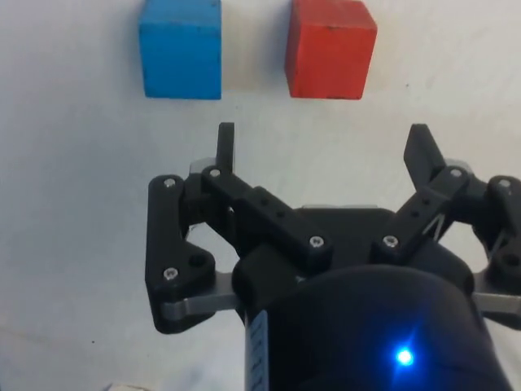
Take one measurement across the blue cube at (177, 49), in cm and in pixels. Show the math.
True size: about 4.9 cm
Endpoints: (140, 49), (221, 49)
Apparent size = 221 - 140 = 81 px
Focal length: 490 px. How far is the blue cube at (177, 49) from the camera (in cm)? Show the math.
Distance = focal length * true size / apparent size = 490 * 4.9 / 81 = 29.6 cm
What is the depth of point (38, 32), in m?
0.343
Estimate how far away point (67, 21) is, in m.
0.339
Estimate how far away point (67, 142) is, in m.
0.400
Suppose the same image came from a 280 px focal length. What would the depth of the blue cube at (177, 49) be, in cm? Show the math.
Distance = focal length * true size / apparent size = 280 * 4.9 / 81 = 16.9 cm
